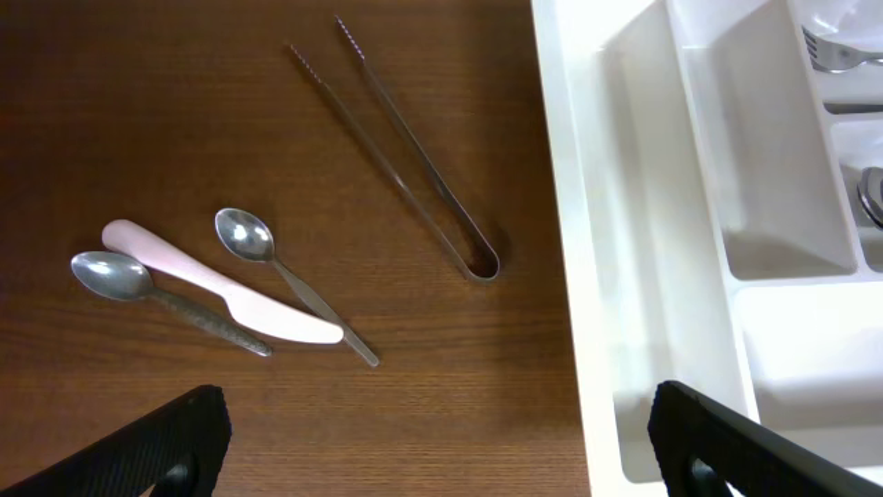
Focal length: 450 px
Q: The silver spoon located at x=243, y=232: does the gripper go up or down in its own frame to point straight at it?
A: Down
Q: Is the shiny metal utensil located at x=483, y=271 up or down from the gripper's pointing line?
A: Down
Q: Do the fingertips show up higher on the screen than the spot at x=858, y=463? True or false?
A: True
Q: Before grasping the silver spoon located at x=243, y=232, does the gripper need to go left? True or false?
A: True
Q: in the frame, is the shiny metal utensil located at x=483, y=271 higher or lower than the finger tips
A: Higher
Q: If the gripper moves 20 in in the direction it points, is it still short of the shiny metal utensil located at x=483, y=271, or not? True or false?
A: False
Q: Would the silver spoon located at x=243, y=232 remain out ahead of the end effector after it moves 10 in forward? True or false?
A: False
